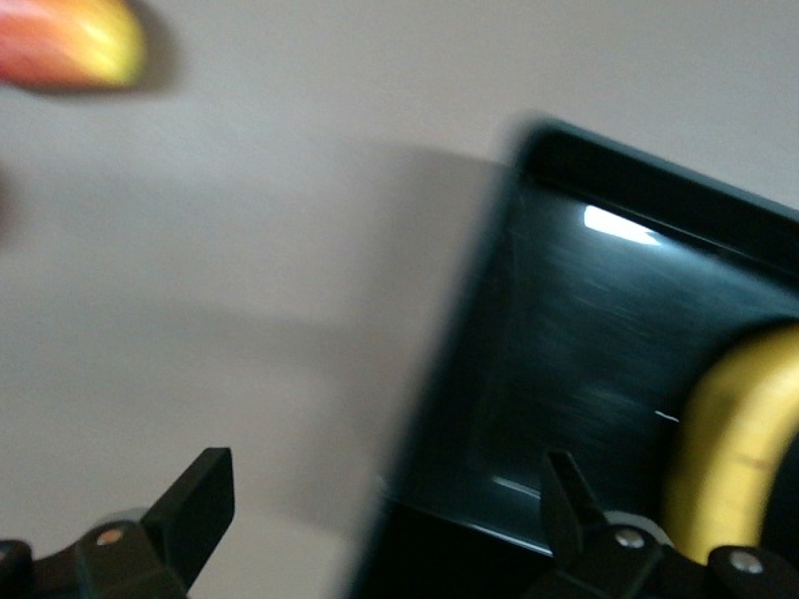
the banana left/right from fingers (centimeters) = right by 18.8
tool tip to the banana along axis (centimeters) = 11.0
